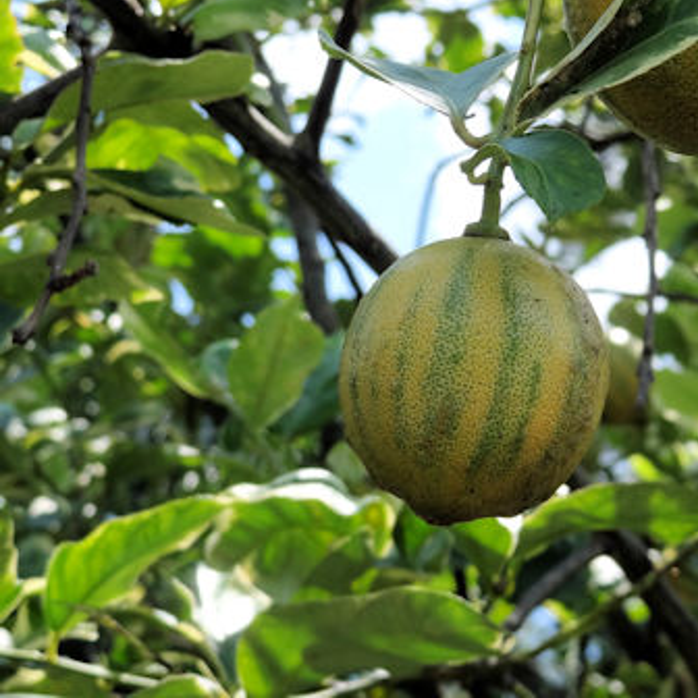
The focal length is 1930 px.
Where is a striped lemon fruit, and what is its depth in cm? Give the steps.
Position in the image: (472, 379)
Opposite edges: (441, 522), (501, 242)
Size in pixels = sqrt((501 - 441)^2 + (522 - 242)^2) = 286 px
Real size ≈ 7.1 cm
Depth = focal length * real size / size in pixels = 1930 * 7.1 / 286 = 47.9 cm
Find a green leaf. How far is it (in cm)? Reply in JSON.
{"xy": [638, 32], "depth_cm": 45.2}
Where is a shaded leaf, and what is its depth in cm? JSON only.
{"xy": [622, 514], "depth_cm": 63.7}
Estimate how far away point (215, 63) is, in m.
0.591
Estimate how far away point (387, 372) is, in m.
0.477
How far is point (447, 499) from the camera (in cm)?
48.2
